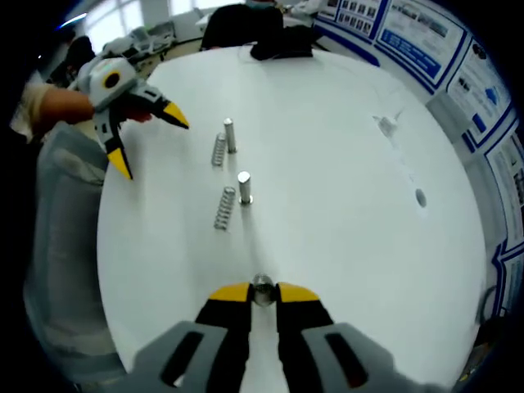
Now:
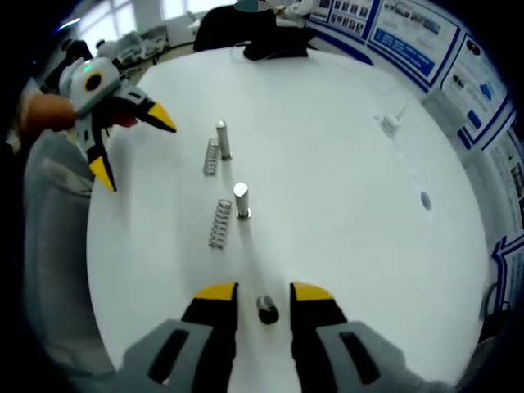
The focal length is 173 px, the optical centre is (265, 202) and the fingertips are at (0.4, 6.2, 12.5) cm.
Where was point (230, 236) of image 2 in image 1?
[233, 219]
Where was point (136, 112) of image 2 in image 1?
[152, 109]
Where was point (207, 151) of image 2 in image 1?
[215, 145]
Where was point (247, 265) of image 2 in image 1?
[248, 246]
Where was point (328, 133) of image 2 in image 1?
[327, 131]
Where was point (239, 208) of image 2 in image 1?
[242, 195]
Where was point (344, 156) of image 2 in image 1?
[340, 153]
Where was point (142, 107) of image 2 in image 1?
[158, 105]
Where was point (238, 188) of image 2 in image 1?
[242, 176]
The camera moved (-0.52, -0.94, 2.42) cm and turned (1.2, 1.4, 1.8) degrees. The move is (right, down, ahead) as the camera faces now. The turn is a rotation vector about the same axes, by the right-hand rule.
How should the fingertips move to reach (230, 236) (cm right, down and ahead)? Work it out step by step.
Match in image 1: (233, 219)
Lens distortion: small
Without the rotation = (233, 219) rotated by (-1.2, -1.4, -1.8) degrees = (229, 224)
Shift in y = 224 - 236 = -12 px
Pixels from centre = 224 - 202 = 22 px
Depth = (focal length * move down - pixels from centre * move ahead) / shift = (173 * (-0.94) - 22 * 2.42) / (-12) = (-162.62 - 53.24) / (-12) = -215.86 / (-12) = 18.0 cm
Right of the camera = (x - centre x) * depth / focal length = (230 - 265) * 18.0 / 173 = -3.6 cm
Down from the camera = (y - centre y) * depth / focal length = (236 - 202) * 18.0 / 173 = 3.5 cm
From the fingertips = (right, down, depth) - fingertips = (-3.6, 3.5, 18.0) - (0.4, 6.2, 12.5) = (-4.0, -2.7, 5.5) cm
Between the fingers? no
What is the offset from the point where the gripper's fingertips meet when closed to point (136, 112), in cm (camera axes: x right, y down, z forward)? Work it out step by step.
Match in image 1: (152, 109)
Lens distortion: too large to triangulate
Depth by eye: about 15.1 cm
Right of the camera: about -16.4 cm
Down from the camera: about -11.5 cm
From the fingertips = (right, down, depth) - fingertips = (-16.4, -11.5, 15.1) - (0.4, 6.2, 12.5) = (-16.8, -17.7, 2.6) cm
Between the fingers? no
